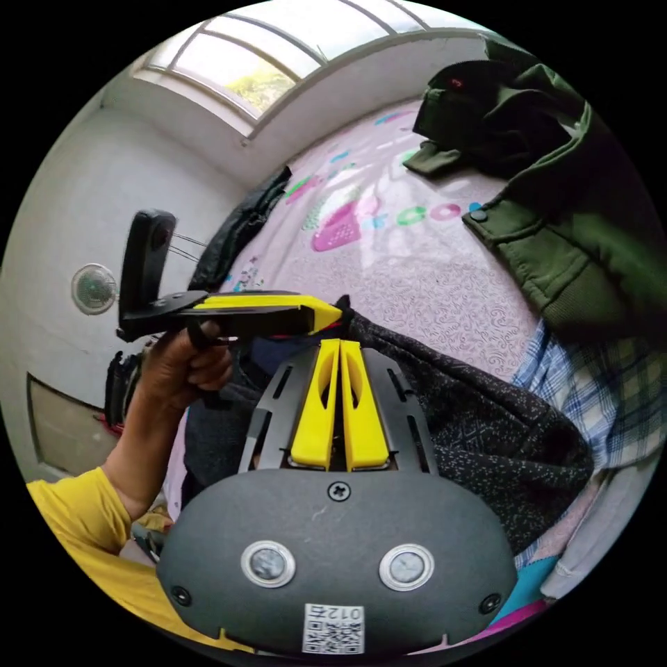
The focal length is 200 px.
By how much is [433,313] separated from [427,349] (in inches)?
1.53

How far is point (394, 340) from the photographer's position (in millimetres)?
153

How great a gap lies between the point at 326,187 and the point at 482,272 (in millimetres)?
431

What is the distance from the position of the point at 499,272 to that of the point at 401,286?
0.092 metres

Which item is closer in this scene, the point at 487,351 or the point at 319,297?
the point at 487,351

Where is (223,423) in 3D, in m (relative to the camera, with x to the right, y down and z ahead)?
(-0.151, 0.115, 0.232)

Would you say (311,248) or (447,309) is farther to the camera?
(311,248)

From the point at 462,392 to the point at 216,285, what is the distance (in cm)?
71.7

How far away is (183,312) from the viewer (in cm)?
11.1

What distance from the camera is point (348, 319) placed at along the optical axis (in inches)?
6.57

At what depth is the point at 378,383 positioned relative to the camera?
0.280 feet

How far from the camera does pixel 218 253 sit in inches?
20.95

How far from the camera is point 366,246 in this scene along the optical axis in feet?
0.747

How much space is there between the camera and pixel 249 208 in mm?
582

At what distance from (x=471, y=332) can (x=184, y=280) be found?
172.9 centimetres

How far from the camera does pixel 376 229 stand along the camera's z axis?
228 millimetres

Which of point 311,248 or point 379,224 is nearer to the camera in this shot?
point 379,224

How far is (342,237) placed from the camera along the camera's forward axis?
10.39 inches

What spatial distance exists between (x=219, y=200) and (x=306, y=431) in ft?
6.703

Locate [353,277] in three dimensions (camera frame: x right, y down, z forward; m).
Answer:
(0.025, -0.072, 0.218)

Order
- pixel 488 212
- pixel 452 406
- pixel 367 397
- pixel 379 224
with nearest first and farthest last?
1. pixel 367 397
2. pixel 452 406
3. pixel 488 212
4. pixel 379 224

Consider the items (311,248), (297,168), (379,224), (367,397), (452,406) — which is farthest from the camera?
(297,168)

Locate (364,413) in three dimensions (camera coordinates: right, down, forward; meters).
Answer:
(0.013, 0.029, 0.073)
